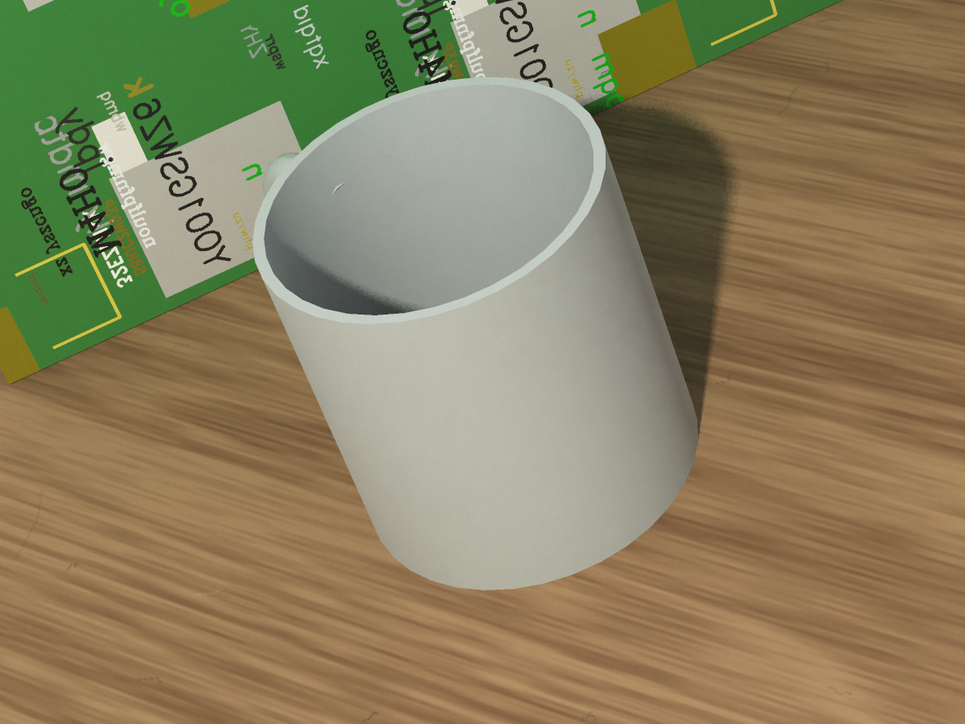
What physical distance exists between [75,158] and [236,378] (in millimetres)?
77

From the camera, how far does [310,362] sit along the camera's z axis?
758 millimetres

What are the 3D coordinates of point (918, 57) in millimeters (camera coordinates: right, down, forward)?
(128, -89, 897)

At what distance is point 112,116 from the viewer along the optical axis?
2.841 ft

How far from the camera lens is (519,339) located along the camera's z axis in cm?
73.4

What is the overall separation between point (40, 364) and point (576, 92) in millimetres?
178

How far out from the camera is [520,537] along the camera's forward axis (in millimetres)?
774

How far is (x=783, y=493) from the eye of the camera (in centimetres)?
78.4

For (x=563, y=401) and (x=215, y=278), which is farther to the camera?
(x=215, y=278)

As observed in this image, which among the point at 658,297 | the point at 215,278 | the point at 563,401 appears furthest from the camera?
the point at 215,278

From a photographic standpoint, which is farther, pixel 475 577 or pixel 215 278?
pixel 215 278

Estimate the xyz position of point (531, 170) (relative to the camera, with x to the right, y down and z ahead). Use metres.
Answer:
(0.013, -0.050, 0.801)

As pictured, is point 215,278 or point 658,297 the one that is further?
point 215,278

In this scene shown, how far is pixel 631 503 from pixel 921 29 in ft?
0.674

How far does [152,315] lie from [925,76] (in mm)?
238

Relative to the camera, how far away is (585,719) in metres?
0.747

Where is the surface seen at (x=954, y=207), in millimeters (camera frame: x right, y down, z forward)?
(130, -42, 844)

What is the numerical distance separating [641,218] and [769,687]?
18.7 centimetres

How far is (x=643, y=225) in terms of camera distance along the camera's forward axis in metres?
0.877

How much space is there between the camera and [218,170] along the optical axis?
34.97 inches

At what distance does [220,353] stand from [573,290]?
18.2 cm

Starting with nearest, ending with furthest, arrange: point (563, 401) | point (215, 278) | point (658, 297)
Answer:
1. point (563, 401)
2. point (658, 297)
3. point (215, 278)

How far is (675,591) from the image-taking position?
30.30 inches
